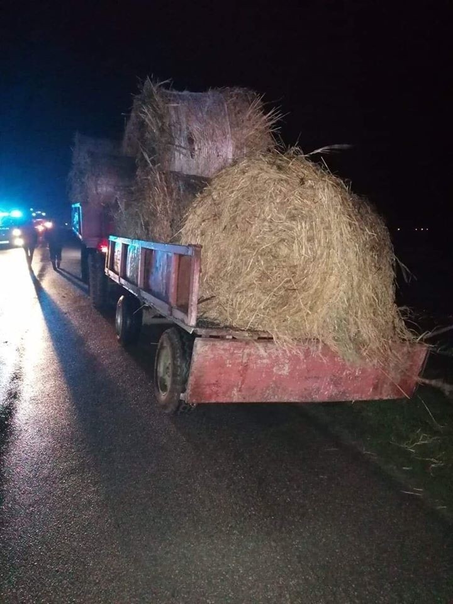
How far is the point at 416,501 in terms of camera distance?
3.57 m

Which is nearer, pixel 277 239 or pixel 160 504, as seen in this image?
pixel 160 504

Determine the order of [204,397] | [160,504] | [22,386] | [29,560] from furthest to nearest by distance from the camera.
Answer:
[22,386]
[204,397]
[160,504]
[29,560]

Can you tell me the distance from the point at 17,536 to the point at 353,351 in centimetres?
301

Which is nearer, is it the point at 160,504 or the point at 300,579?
the point at 300,579

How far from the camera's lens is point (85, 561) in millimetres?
2701

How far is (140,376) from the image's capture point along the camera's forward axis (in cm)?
594

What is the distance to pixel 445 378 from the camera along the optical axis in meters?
6.55

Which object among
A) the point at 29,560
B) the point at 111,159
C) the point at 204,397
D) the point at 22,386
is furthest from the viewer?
the point at 111,159

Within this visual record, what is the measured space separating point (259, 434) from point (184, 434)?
758mm

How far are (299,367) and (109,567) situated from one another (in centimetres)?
228

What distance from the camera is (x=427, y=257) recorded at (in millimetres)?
22453

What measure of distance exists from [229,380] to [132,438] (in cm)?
109

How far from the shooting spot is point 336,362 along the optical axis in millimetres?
4289

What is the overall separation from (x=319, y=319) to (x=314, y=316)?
6 cm

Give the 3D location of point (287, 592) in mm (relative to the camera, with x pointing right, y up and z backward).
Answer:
(347, -1656, -2584)

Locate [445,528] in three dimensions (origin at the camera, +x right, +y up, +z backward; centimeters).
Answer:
(157, -163, -325)

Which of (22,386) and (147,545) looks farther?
(22,386)

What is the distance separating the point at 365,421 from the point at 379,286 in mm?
1614

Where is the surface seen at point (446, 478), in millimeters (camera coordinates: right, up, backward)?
(1898, -1520, -3906)

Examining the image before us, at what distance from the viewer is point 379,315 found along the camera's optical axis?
14.3 feet

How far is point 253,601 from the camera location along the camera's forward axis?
251 cm

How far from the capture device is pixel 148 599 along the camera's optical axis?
2.47 metres
